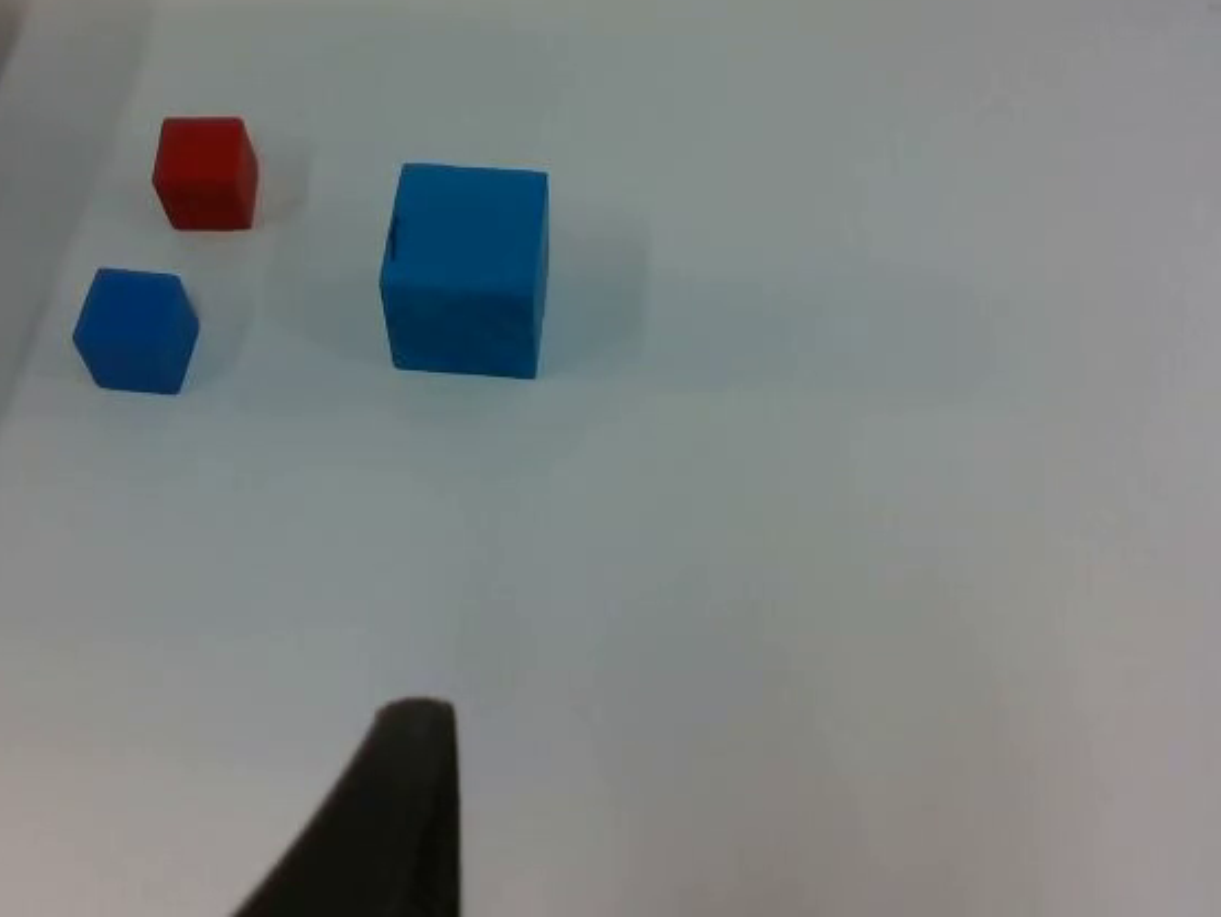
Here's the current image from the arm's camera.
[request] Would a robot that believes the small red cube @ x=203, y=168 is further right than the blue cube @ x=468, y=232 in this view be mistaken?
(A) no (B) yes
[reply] B
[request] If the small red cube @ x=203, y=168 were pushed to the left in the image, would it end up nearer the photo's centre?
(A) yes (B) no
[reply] B
